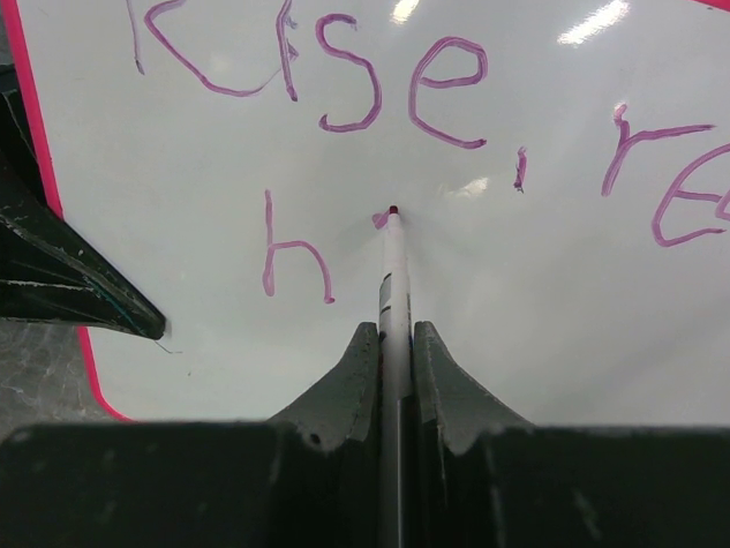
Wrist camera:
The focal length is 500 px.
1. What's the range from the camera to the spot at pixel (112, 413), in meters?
0.314 meters.
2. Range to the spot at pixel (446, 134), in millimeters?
166 millimeters.
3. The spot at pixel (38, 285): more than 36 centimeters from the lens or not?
No.
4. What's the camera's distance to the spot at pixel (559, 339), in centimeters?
20.4 centimeters.
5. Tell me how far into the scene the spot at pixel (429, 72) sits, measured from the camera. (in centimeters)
15.6 centimeters.
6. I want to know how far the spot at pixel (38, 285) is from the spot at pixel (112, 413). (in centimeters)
11.1 centimeters.
